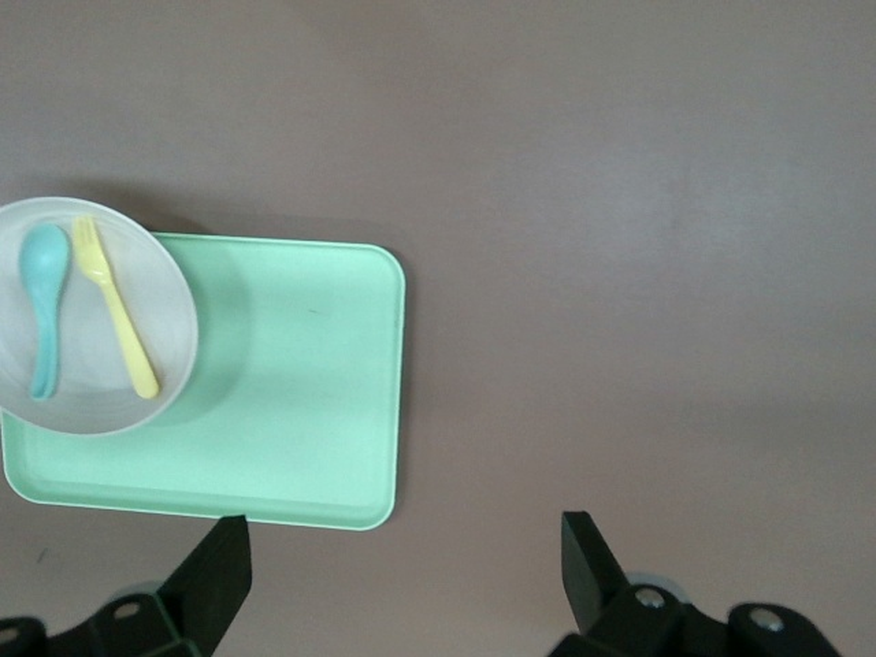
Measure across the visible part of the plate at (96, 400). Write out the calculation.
True size ~ 19.9 cm
Edge pixels: (99, 204), (99, 433)
Size in pixels = 433 - 204 = 229 px
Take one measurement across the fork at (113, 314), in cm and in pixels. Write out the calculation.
True size ~ 16.4 cm
Edge pixels: (76, 219), (147, 399)
Size in pixels = sqrt((147 - 76)**2 + (399 - 219)**2) = 193 px
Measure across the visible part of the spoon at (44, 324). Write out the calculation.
True size ~ 15.7 cm
Edge pixels: (44, 223), (44, 398)
Size in pixels = 398 - 223 = 175 px
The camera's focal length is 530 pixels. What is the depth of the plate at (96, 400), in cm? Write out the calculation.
Distance from the camera = focal length * true size / size in pixels = 530 * 19.9 / 229 = 46.1 cm
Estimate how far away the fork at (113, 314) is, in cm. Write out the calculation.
Distance from the camera = focal length * true size / size in pixels = 530 * 16.4 / 193 = 45.0 cm
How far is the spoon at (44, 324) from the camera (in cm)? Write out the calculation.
Distance from the camera = focal length * true size / size in pixels = 530 * 15.7 / 175 = 47.5 cm
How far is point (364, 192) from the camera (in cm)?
45.5
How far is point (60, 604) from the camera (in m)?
0.539
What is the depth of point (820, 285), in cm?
44.9
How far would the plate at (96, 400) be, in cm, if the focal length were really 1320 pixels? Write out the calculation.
Distance from the camera = focal length * true size / size in pixels = 1320 * 19.9 / 229 = 114.7 cm
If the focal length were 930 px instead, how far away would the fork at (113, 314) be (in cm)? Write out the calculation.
Distance from the camera = focal length * true size / size in pixels = 930 * 16.4 / 193 = 79.0 cm
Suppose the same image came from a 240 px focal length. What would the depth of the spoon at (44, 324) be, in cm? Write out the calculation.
Distance from the camera = focal length * true size / size in pixels = 240 * 15.7 / 175 = 21.5 cm
